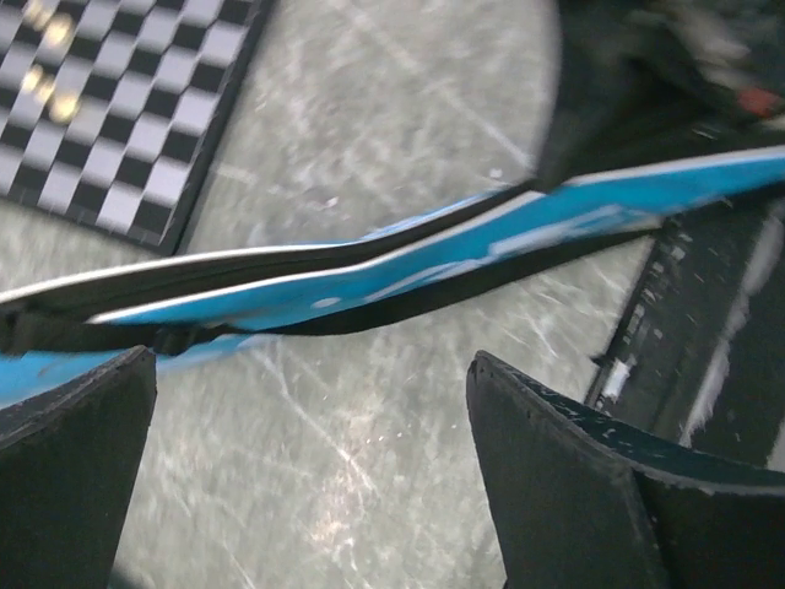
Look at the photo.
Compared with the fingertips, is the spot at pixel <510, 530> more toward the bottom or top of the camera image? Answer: The spot at pixel <510, 530> is closer to the bottom edge than the fingertips.
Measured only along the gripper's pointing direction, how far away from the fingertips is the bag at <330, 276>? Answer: About 99 mm, forward only.
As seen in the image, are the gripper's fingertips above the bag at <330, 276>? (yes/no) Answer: No.
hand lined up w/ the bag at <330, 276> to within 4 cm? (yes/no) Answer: No
